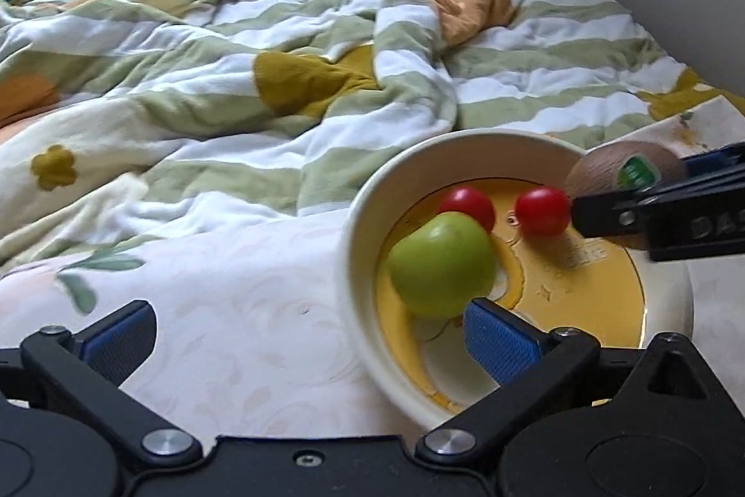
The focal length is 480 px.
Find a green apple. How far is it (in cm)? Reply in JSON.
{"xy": [445, 263], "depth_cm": 20.9}
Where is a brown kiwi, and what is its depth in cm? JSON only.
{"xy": [595, 173], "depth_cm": 18.9}
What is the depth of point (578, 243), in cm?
25.4
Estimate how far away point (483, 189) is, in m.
0.28
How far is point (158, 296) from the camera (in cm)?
26.3
